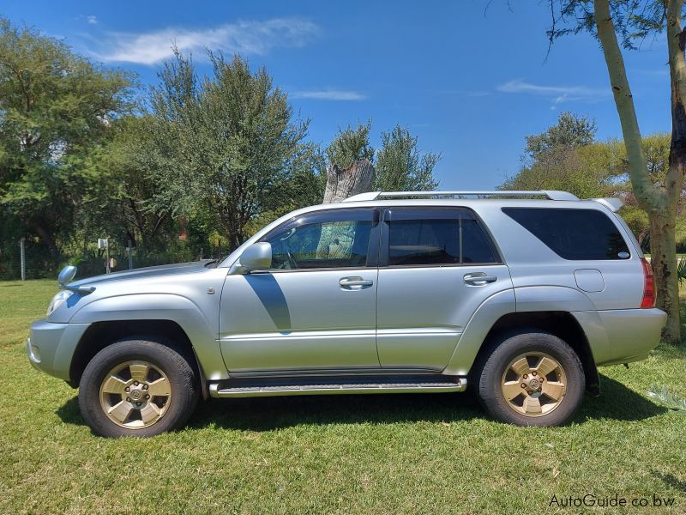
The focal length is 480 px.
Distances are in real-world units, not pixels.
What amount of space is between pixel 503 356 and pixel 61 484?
3.29m

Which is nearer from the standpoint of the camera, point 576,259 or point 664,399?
point 664,399

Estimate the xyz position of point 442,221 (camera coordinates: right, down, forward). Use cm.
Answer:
(85, -31, 408)

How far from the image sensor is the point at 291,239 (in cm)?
404

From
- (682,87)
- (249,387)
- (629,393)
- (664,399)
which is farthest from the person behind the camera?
(682,87)

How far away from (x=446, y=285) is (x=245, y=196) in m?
15.7

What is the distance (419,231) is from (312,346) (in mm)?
1295

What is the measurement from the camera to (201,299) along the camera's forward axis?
12.4 feet

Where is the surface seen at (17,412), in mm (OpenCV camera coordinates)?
(-2969, 1412, 4391)

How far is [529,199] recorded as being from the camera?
4.35 m

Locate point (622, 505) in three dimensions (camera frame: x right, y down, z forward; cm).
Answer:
(167, 148, 288)

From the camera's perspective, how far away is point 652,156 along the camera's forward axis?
3064 cm

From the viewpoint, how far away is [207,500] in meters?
2.97

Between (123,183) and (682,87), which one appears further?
(123,183)

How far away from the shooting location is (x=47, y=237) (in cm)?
2214

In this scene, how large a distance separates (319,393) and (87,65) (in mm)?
23007

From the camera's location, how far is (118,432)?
378 centimetres

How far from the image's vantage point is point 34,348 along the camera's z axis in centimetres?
391

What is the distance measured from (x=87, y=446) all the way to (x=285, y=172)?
1563 cm

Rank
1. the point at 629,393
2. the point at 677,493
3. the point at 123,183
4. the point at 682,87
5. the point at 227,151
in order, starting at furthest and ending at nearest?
the point at 123,183 > the point at 227,151 > the point at 682,87 > the point at 629,393 > the point at 677,493

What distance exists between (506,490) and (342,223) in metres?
2.32

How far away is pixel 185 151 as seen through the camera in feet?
57.4

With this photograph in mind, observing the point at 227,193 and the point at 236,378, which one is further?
the point at 227,193
